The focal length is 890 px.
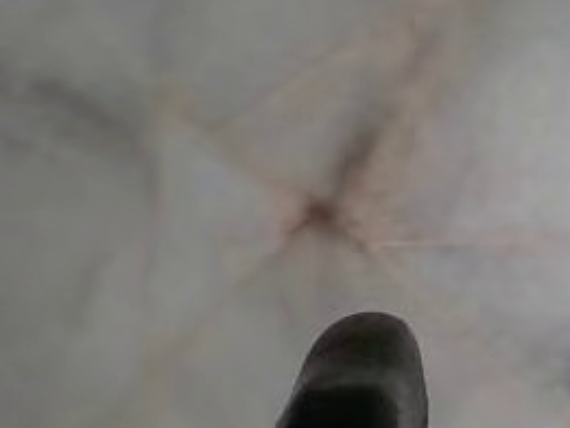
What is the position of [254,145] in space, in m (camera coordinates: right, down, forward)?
(-0.020, -0.051, 0.691)

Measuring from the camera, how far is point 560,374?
64.0cm

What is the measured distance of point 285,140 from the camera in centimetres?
68.9

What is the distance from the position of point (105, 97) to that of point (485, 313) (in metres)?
0.337

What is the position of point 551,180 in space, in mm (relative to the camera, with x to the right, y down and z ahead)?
(208, -27, 670)

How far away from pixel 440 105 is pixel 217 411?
28.8 centimetres

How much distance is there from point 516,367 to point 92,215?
0.340 meters

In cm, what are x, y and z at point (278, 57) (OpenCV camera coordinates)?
(-0.2, -12.0, 70.4)

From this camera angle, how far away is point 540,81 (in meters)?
0.686

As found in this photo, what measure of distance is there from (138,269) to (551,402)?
325 mm

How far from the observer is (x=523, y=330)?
648 millimetres

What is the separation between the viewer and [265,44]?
707mm

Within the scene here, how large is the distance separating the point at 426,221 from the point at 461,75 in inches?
4.74

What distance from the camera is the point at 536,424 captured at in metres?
0.634

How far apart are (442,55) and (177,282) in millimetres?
269

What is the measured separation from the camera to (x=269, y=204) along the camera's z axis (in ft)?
2.233

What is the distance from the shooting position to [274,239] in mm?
675

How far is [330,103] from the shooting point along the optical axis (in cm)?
69.3
